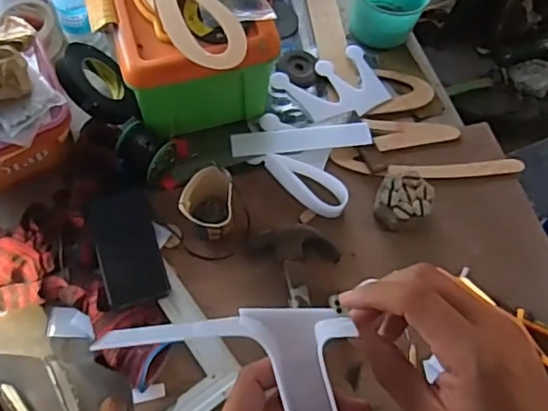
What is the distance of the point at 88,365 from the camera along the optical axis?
0.741 m

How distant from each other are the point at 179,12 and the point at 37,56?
23.6 centimetres

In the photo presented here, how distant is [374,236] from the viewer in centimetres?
81.4

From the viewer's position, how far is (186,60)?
68.4 centimetres

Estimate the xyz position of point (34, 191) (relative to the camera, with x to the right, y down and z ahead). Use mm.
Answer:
(-354, -22, 815)

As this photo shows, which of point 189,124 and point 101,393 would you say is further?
point 189,124

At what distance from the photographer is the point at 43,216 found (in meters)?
0.802

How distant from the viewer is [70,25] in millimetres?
829

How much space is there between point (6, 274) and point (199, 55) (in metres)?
0.402

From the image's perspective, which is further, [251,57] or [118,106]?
[118,106]

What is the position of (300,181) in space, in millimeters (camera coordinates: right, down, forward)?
(35, -36, 822)

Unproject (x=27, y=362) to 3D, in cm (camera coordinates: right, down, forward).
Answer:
(-33.2, 20.8, 75.2)

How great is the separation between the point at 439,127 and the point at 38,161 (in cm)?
59.9

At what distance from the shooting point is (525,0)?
5.667 ft

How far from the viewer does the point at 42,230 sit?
79.5 cm

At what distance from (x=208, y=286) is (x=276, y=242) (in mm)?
110

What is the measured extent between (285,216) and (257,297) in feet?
0.408

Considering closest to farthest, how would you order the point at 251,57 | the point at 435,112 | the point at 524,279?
1. the point at 251,57
2. the point at 524,279
3. the point at 435,112

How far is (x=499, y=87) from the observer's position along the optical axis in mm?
1706

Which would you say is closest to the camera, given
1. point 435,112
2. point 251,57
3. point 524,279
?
point 251,57

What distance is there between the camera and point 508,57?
173.3cm

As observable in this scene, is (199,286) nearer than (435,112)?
Yes

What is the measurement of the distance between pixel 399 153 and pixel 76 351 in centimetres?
53.9
